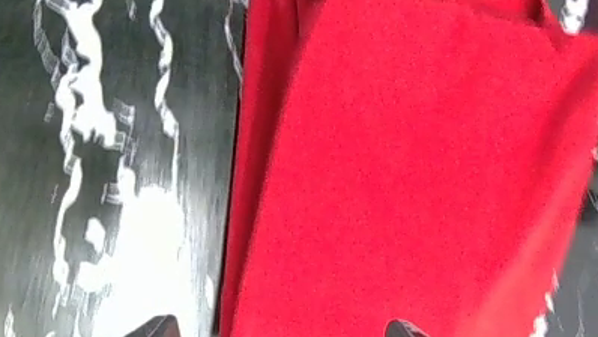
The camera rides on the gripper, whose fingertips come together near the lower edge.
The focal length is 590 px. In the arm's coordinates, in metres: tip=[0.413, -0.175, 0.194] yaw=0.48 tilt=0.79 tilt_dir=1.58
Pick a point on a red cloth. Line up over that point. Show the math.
Red cloth: at (418, 133)
Going straight down, the gripper lands at: (143, 234)
Error right in the image ≈ 0.143 m
Error up in the image ≈ 0.055 m
Image right, in the arm's axes = (cos(yaw), sin(yaw)) = (cos(0.48), sin(0.48)) = (0.887, 0.462)
Image up, in the arm's axes = (-sin(yaw), cos(yaw)) = (-0.462, 0.887)
Move = error right · image right + error up · image up = 0.143 · (0.887, 0.462) + 0.055 · (-0.462, 0.887) = (0.101, 0.115) m
New position = tip + move = (0.413, -0.175) + (0.101, 0.115) = (0.514, -0.060) m
Length of the move = √(0.101² + 0.115²) = 0.153 m
Already lined up (within 0.02 m)? 0.153 ≥ 0.02, so no
